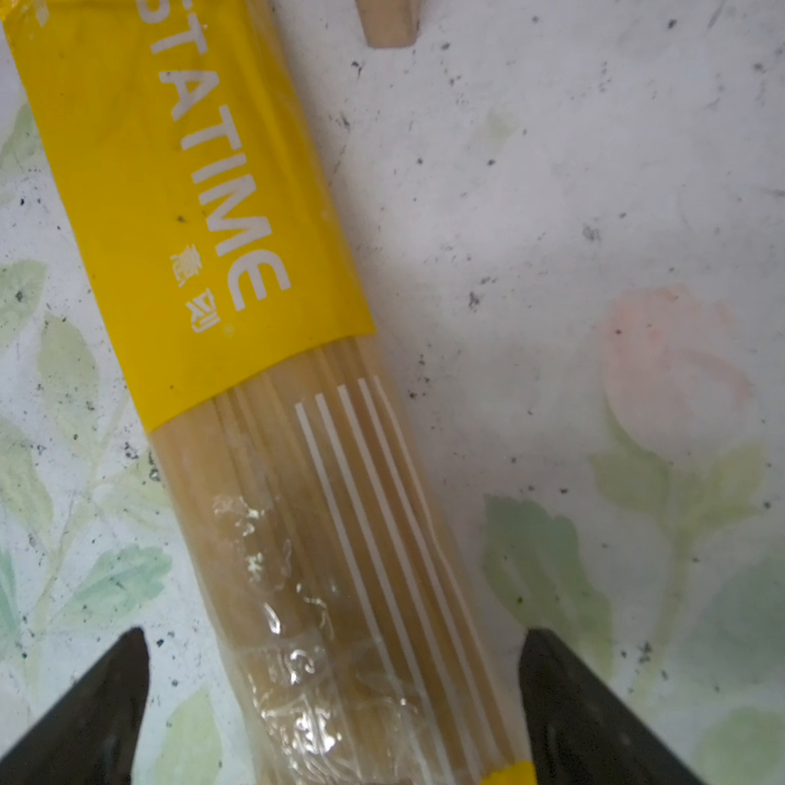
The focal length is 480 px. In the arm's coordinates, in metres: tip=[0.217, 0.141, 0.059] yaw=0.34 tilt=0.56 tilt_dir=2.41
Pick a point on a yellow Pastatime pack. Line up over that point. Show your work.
Yellow Pastatime pack: at (138, 26)
Spot straight below the gripper: (351, 619)
Gap right in the image ≈ -0.064 m
Gap up in the image ≈ 0.148 m
Image right, in the arm's axes = (cos(yaw), sin(yaw)) = (cos(0.34), sin(0.34)) = (0.943, 0.333)
Image up, in the arm's axes = (-sin(yaw), cos(yaw)) = (-0.333, 0.943)
Move = gap right · image right + gap up · image up = -0.064 · (0.943, 0.333) + 0.148 · (-0.333, 0.943) = (-0.110, 0.118) m
Goal = tip + move = (0.217, 0.141) + (-0.110, 0.118) = (0.107, 0.259) m
Distance to move = √((-0.110)² + 0.118²) = 0.161 m
Lined up to begin with (within 0.02 m)? 0.161 ≥ 0.02, so no
